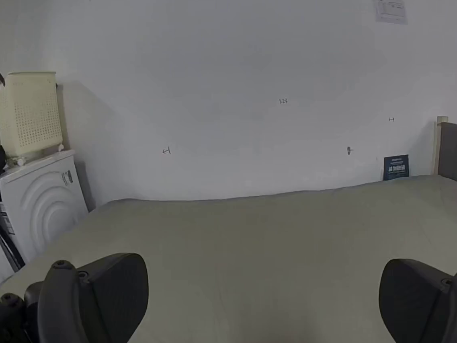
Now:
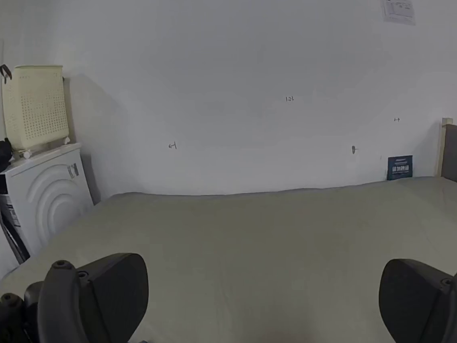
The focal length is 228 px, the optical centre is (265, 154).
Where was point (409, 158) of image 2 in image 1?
[405, 157]
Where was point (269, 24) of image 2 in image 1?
[261, 26]
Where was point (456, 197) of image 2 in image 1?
[454, 195]
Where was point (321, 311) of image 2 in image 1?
[321, 314]
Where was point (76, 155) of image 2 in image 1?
[70, 162]
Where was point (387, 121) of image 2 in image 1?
[382, 121]
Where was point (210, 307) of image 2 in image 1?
[206, 313]
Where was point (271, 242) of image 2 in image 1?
[268, 246]
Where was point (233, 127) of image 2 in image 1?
[227, 131]
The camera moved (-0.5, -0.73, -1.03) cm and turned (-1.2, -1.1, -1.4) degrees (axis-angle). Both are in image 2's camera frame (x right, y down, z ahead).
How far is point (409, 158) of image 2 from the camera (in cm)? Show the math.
Match in image 1: (405, 157)
Lens distortion: too large to triangulate
Depth ≈ 118.3 cm
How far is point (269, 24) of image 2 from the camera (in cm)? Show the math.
Match in image 1: (261, 26)
Lens distortion: too large to triangulate
Depth ≈ 101.7 cm
